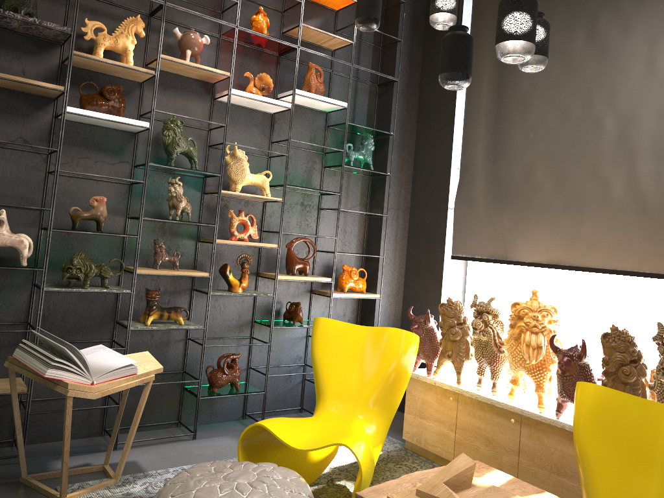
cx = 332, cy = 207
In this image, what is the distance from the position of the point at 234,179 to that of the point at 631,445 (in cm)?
278

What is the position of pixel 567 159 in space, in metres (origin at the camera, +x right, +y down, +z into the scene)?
(1.55, -0.31, 3.79)

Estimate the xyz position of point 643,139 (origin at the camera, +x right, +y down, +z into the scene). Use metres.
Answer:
(1.85, -0.41, 3.41)

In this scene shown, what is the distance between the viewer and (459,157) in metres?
4.67

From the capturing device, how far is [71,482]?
9.64 ft

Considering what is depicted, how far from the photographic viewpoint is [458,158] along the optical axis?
15.3 ft

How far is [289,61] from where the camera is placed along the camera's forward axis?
4.44 meters

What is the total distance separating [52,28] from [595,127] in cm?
332

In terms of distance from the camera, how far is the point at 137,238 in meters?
3.48

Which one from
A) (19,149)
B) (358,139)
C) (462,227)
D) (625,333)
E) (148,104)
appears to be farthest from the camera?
(358,139)

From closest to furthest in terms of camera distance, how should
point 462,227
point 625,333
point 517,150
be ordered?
point 625,333 < point 517,150 < point 462,227

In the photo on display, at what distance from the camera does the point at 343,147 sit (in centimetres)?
475

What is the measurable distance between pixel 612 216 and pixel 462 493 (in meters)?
1.94

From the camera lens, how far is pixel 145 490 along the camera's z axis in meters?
2.90

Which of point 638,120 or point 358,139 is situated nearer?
point 638,120

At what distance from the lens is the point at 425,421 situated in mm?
3729

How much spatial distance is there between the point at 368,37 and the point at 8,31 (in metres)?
2.74

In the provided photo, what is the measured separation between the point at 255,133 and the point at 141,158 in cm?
87

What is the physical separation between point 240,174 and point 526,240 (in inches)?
79.3

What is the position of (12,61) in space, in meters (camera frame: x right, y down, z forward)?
(-1.85, -0.84, 3.33)

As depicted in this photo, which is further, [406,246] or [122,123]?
[406,246]

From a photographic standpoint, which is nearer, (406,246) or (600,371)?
(600,371)

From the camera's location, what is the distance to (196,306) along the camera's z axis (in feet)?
13.1
